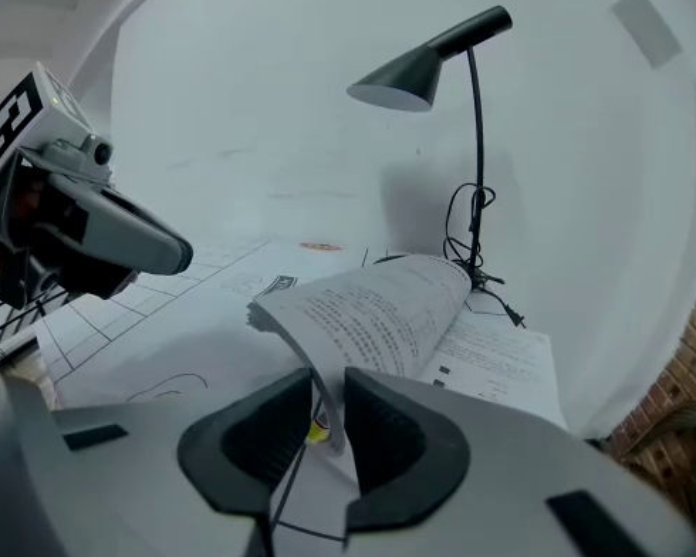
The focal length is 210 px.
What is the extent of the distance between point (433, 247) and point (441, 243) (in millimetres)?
22

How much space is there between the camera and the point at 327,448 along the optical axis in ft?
0.46

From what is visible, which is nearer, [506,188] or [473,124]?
[473,124]

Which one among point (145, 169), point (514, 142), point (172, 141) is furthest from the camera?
point (145, 169)

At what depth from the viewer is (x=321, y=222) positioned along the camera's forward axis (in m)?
0.61

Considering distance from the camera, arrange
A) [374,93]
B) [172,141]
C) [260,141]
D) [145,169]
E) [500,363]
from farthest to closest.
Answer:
[145,169] > [172,141] > [260,141] > [374,93] > [500,363]

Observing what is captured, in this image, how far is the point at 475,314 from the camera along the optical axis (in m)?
0.30

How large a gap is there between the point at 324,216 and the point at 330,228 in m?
0.04

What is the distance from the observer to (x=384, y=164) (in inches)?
19.96

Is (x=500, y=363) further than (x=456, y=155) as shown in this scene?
No

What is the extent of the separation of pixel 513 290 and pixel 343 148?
0.62 metres

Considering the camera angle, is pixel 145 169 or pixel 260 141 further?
pixel 145 169

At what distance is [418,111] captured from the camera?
33.4 cm

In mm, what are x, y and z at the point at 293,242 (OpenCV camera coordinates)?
(-167, -111, 635)

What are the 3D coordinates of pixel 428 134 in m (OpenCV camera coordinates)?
(0.205, -0.351, 0.453)

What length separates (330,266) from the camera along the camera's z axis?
18.52 inches

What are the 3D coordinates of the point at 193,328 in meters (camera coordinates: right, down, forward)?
(-0.215, 0.075, 0.257)

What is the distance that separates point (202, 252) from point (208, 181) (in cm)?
30.7

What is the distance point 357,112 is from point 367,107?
30mm

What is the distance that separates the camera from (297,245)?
1.977 feet

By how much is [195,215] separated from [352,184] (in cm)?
64.1

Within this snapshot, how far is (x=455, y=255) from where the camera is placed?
0.54 metres

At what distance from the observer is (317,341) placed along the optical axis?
0.12 meters
